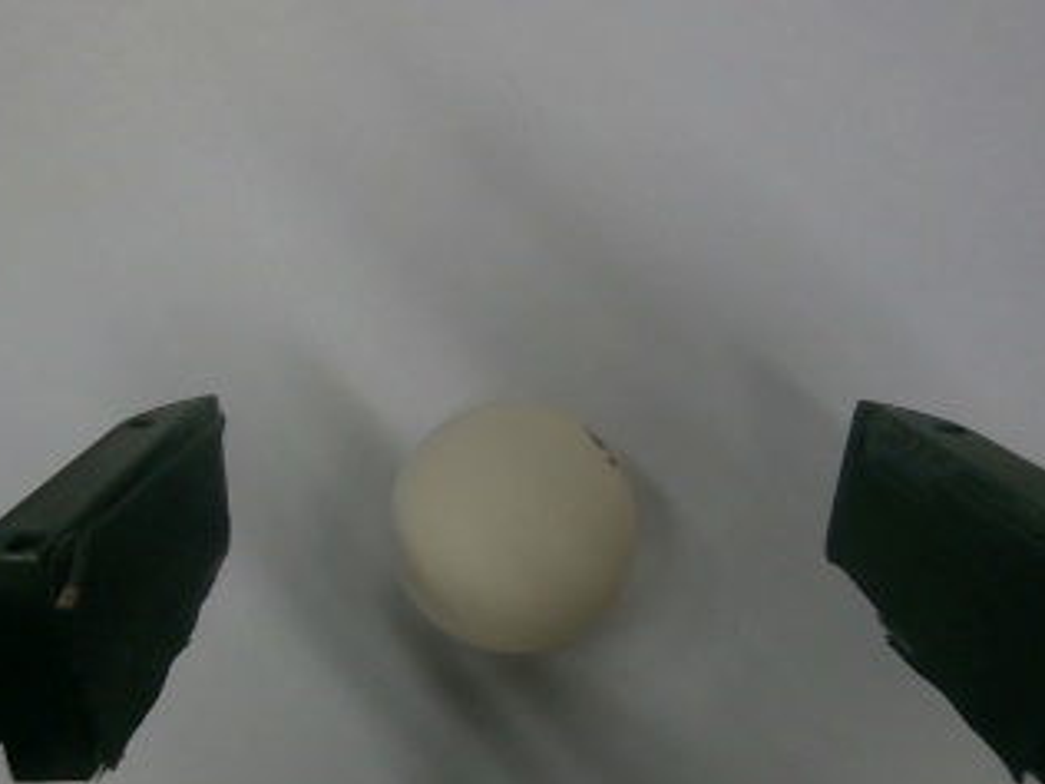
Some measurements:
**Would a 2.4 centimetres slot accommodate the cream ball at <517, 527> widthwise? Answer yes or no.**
no

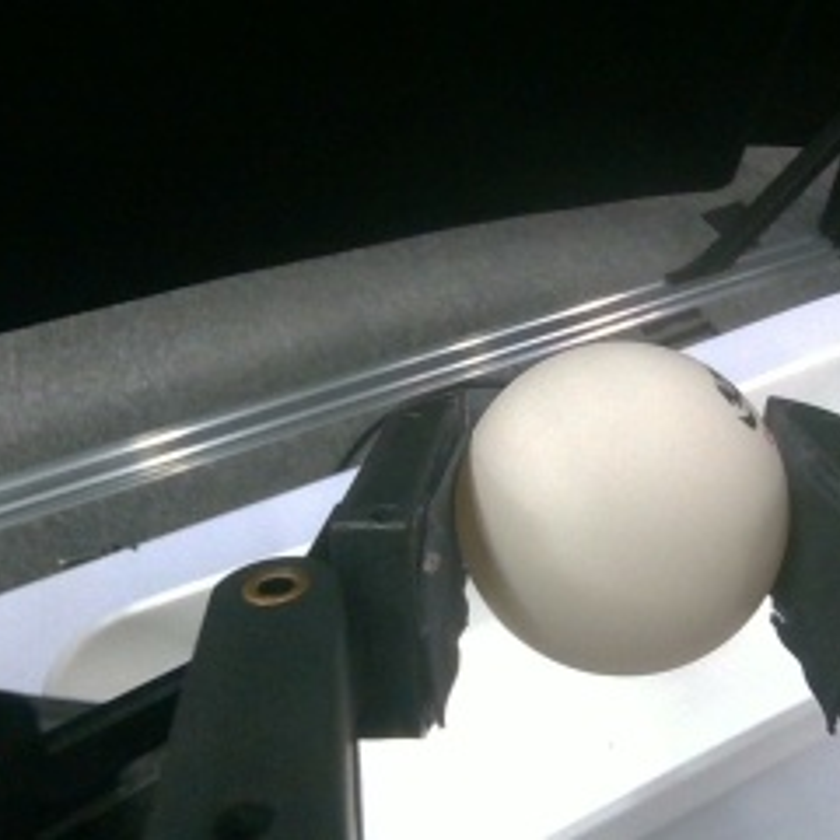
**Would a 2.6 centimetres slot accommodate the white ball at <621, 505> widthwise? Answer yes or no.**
no

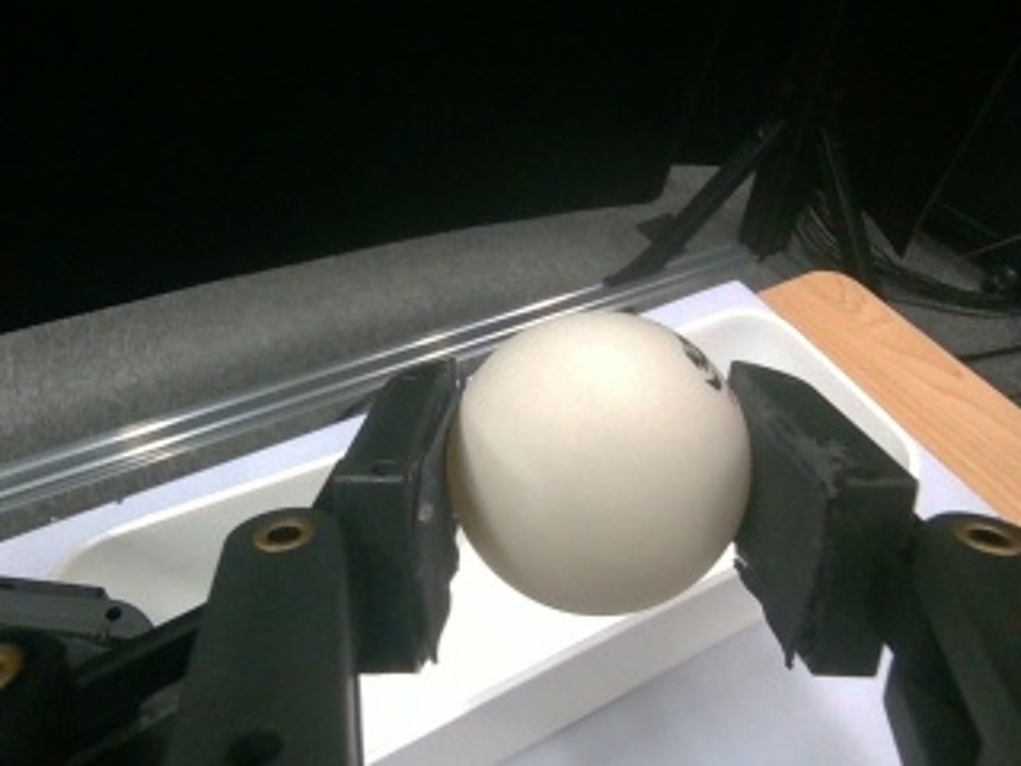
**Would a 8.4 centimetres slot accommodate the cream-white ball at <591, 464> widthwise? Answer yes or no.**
yes

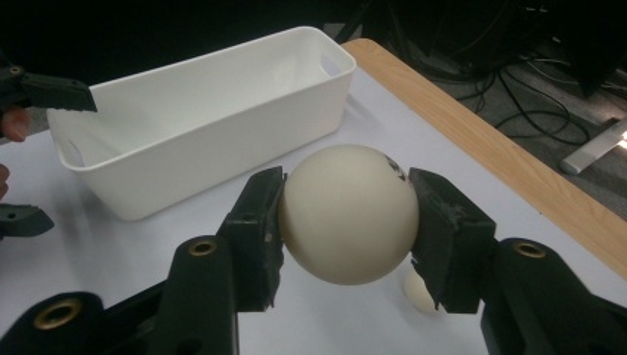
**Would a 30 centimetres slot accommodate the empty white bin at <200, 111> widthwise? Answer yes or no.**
yes

